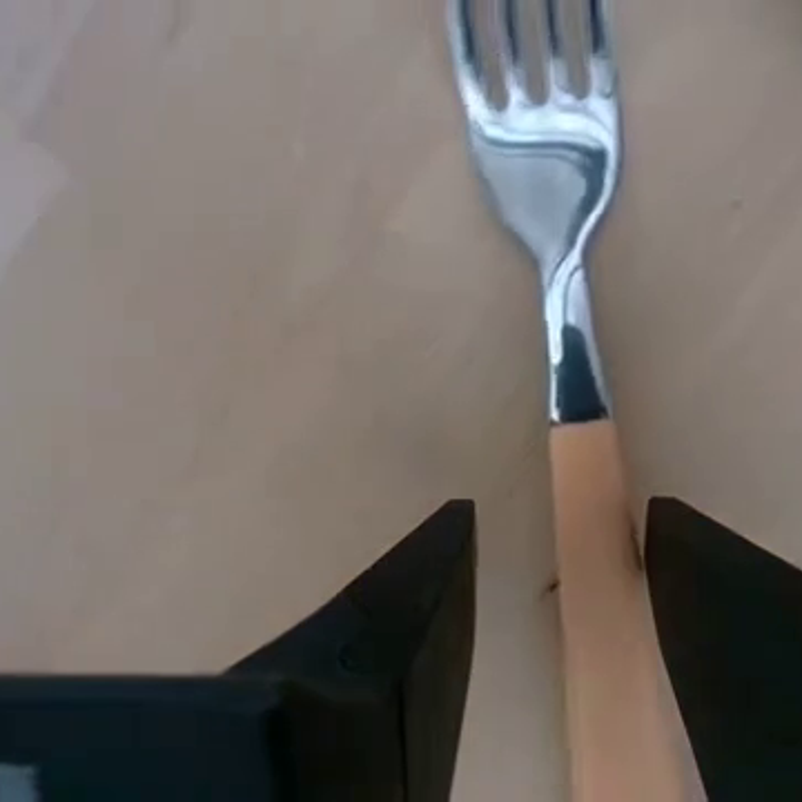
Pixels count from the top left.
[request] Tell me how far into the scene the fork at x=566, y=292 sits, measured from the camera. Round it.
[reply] 11 cm
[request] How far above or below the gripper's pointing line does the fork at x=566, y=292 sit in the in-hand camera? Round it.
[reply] Up 3 cm
